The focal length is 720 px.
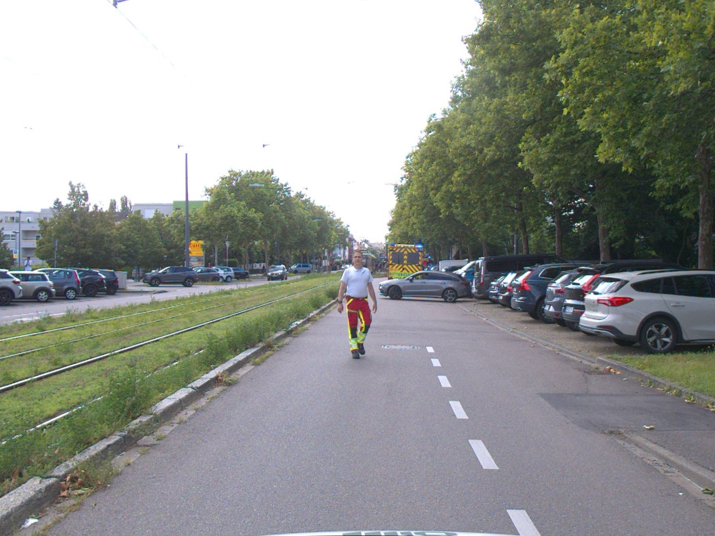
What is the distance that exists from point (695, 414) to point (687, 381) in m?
1.55

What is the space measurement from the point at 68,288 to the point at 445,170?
808 inches

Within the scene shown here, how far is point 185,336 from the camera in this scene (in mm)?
15674

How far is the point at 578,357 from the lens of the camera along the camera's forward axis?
12.9m

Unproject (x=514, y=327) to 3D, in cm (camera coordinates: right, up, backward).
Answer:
(420, -151, -1926)

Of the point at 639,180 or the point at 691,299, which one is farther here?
the point at 639,180

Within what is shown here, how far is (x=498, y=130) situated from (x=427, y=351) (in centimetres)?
1523

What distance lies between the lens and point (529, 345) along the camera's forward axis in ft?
48.3

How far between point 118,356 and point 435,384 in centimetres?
554

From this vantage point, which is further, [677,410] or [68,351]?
[68,351]

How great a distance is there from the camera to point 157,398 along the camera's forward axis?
25.2ft

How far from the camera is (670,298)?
43.2ft

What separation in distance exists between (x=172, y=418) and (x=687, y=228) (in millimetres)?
39955

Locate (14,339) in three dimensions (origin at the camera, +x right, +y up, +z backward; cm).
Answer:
(-712, -142, -1505)

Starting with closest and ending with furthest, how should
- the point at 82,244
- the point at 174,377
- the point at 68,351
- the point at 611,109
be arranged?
1. the point at 174,377
2. the point at 68,351
3. the point at 611,109
4. the point at 82,244

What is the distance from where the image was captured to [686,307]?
13131 mm

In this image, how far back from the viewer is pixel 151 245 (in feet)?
239

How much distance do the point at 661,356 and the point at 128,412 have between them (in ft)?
27.6

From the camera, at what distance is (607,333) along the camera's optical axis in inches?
527

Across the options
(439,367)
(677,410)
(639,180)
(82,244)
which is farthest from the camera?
(82,244)

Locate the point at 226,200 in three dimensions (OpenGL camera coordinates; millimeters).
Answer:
(-13859, 6807, -76604)

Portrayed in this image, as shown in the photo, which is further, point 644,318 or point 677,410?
point 644,318

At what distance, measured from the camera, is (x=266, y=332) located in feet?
45.1
